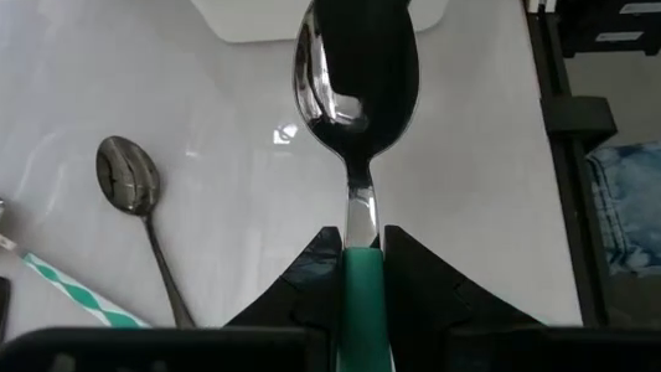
Q: How much is the distance from the held teal-handled spoon at (357, 103) to point (179, 215)?
A: 0.204 m
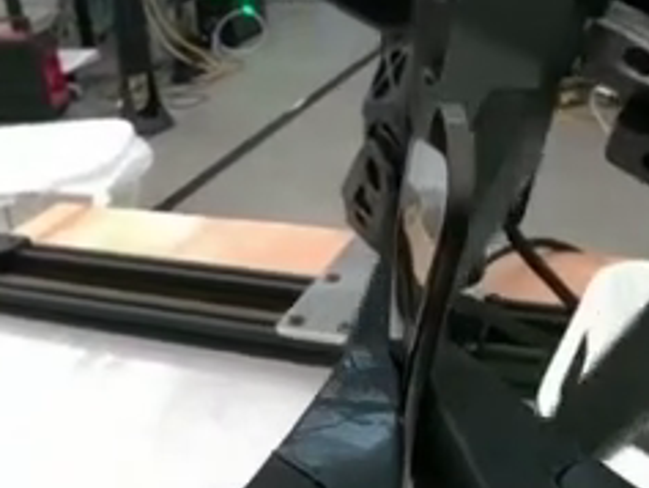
Q: How much is the distance from point (231, 429) to point (475, 398)?
A: 0.402 m
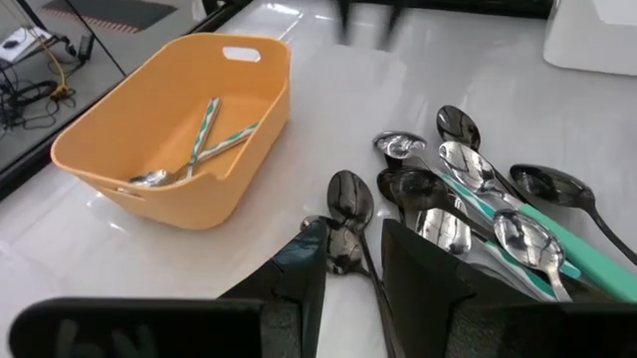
Q: How much is the distance from point (364, 105) to the black spoon at (348, 203)?
A: 0.151 m
